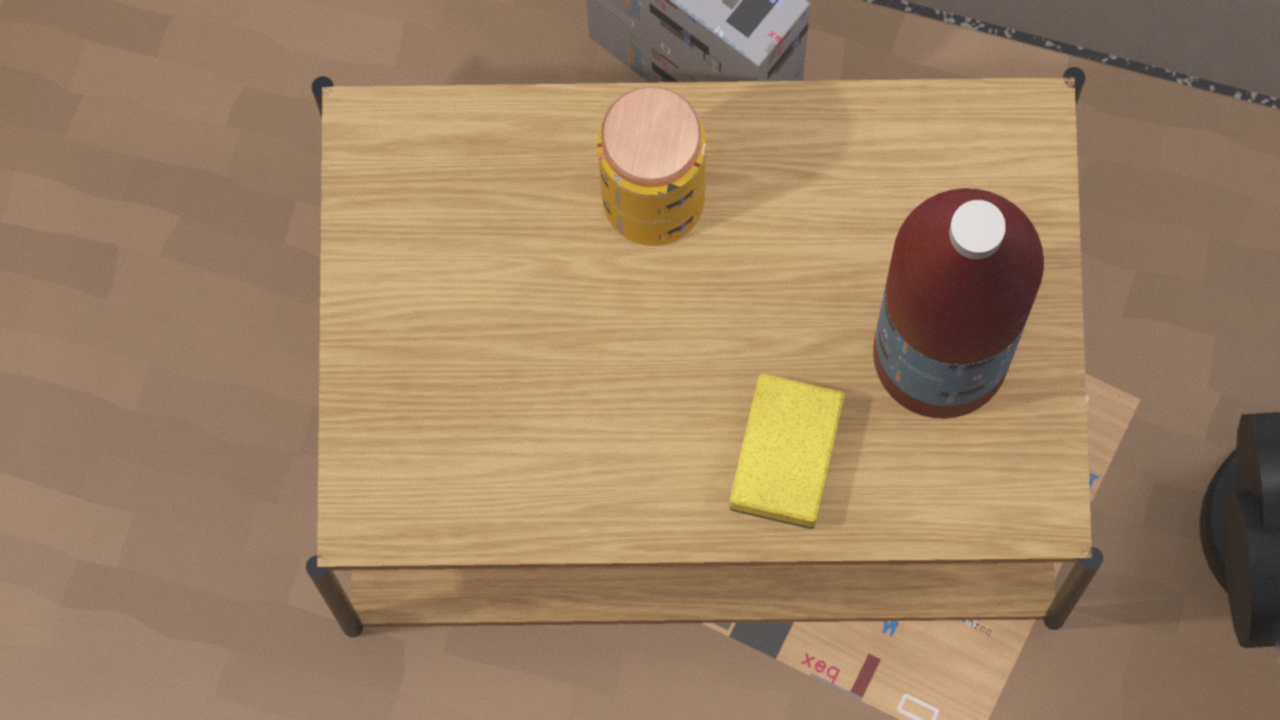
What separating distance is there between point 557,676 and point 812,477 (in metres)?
0.340

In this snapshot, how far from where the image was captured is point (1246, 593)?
240.3cm

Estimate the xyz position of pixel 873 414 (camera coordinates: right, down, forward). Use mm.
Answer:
(149, 35, 2353)

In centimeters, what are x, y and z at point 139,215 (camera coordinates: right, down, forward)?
(-36.0, -10.4, 265.0)

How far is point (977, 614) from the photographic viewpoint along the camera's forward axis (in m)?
2.562

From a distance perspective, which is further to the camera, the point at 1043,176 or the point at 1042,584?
the point at 1042,584

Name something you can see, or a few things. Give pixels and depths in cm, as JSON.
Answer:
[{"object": "sponge", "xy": [786, 451], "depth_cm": 231.8}, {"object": "jar", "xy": [652, 165], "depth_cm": 223.7}]

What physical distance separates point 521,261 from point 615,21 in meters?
0.276

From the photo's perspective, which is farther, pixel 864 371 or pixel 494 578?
pixel 494 578

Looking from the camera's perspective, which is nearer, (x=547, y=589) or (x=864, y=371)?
(x=864, y=371)

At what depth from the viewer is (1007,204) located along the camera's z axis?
213.2 cm

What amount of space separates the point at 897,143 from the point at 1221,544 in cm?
39.0

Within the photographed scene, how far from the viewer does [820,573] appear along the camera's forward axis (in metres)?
2.569

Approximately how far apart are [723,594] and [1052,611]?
0.229 metres

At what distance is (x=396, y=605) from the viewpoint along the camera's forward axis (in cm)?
256.9

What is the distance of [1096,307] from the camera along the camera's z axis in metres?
2.625

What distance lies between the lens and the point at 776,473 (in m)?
2.315

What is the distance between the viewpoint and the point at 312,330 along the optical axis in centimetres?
263.0
